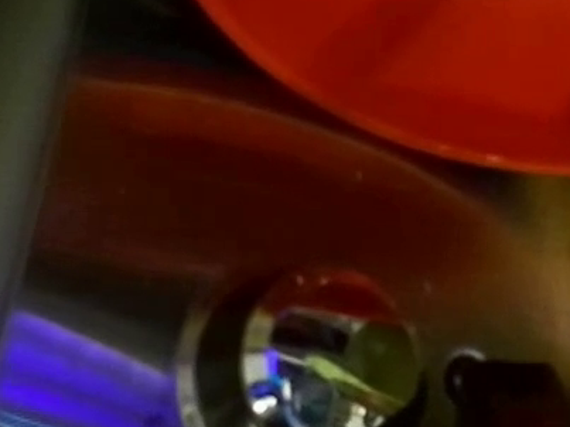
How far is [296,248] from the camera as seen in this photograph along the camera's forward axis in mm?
168

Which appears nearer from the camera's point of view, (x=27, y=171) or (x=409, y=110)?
(x=27, y=171)

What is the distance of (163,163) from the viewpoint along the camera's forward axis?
164mm

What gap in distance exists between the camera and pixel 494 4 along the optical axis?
0.182 metres

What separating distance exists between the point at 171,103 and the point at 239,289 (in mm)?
32

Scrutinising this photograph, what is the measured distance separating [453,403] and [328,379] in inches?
0.90

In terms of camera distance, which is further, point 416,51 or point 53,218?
point 416,51

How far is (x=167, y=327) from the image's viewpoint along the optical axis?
155 millimetres

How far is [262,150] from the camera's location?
0.173 m

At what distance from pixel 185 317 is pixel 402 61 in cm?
5.8

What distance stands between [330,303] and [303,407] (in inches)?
0.65

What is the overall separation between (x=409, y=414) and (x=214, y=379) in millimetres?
31

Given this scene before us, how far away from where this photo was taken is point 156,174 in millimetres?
163

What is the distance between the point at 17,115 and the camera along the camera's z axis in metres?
0.159

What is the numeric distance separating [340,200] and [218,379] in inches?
1.60

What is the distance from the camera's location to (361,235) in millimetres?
175

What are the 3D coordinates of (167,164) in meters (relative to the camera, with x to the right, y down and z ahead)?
(-0.018, -0.007, 0.165)

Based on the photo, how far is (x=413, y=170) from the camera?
7.28 inches

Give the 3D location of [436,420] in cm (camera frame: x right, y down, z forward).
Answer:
(2.4, 3.3, 16.3)

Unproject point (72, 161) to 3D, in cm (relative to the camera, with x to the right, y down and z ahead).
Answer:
(-3.1, -0.7, 15.8)
